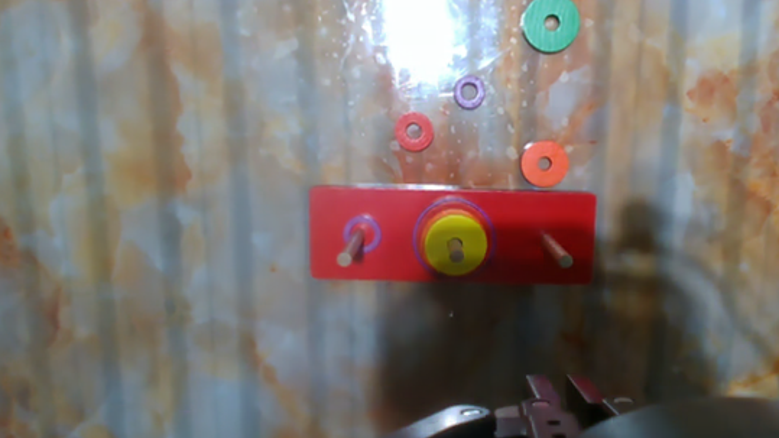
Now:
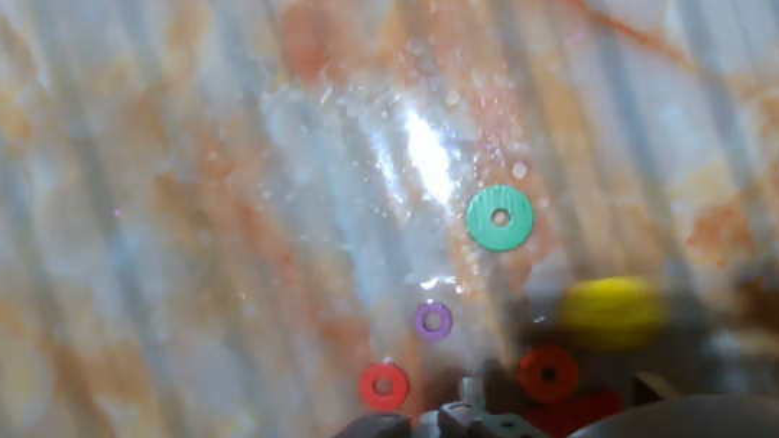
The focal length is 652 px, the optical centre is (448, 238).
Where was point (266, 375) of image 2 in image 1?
[320, 92]
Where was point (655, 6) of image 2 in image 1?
out of view
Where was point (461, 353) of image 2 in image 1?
[482, 128]
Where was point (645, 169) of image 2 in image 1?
[677, 23]
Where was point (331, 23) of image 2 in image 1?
out of view
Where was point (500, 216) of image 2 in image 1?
[552, 21]
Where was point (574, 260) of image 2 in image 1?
[596, 79]
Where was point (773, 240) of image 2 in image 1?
[751, 113]
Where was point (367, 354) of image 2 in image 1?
[408, 103]
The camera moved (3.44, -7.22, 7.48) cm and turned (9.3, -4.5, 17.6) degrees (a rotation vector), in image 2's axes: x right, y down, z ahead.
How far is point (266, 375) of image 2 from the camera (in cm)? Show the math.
In image 1: (320, 92)
Lens distortion: small
With the camera's turn undone = (320, 92) rotated by (-9.3, 4.5, -17.6) degrees = (353, 236)
Disparity in y = 236 - 375 = -139 px
Pixels from centre = 236 - 238 = -2 px
Depth = (focal length * move down - pixels from centre * move ahead) / disparity = (652 * (-7.22) - (-2) * 7.48) / (-139) = (-4707.44 - (-14.96)) / (-139) = -4692.48 / (-139) = 33.8 cm
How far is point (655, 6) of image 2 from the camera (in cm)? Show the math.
In image 1: out of view, so can't triangulate
Depth by eye ~ 33.1 cm
